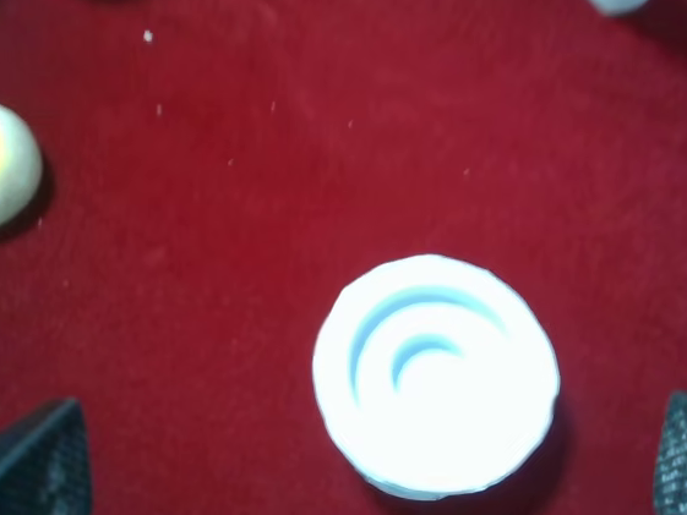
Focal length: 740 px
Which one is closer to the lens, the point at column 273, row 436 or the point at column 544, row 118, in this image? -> The point at column 273, row 436.
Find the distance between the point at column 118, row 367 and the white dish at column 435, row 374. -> 152 mm.
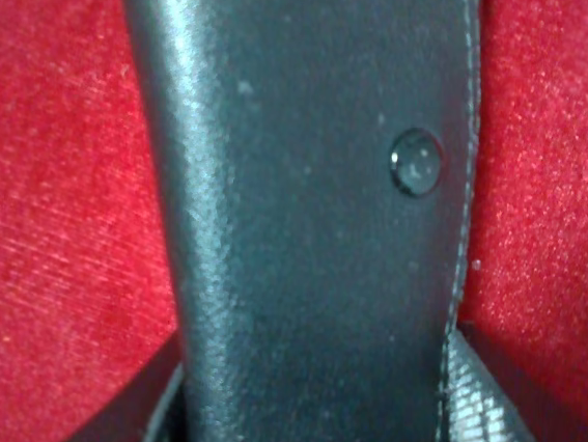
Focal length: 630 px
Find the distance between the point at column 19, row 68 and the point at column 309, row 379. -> 87 mm.
